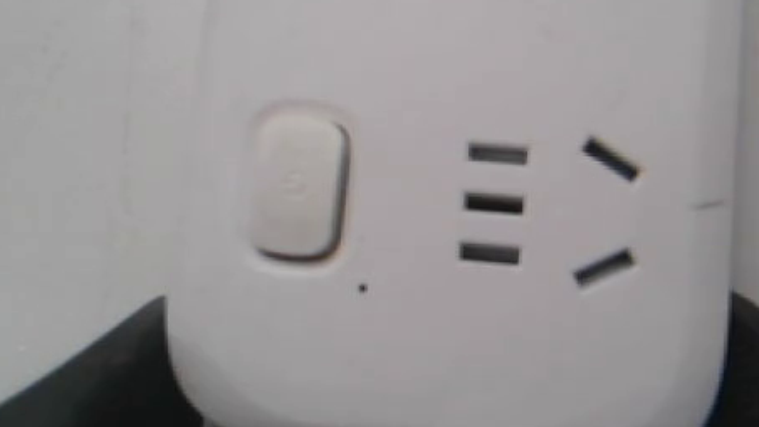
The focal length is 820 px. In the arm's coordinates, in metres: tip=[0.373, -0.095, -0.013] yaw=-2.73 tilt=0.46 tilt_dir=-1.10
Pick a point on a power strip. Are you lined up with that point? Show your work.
Power strip: pixel (459, 224)
Spot straight below the gripper: (449, 388)
Offset right in the image ≈ 0.001 m
Offset up in the image ≈ 0.023 m
Image right, in the arm's axes = (cos(yaw), sin(yaw)) = (cos(-2.73), sin(-2.73)) = (-0.916, -0.400)
Image up, in the arm's axes = (-sin(yaw), cos(yaw)) = (0.400, -0.916)
Move = offset right × image right + offset up × image up = 0.001 × (-0.916, -0.400) + 0.023 × (0.400, -0.916) = (0.008, -0.021) m
Goal = tip + move = (0.373, -0.095) + (0.008, -0.021) = (0.381, -0.116) m
Length of the move = √(0.008² + (-0.021)²) = 0.022 m
Lined up (within 0.02 m)? 0.022 ≥ 0.02, so no
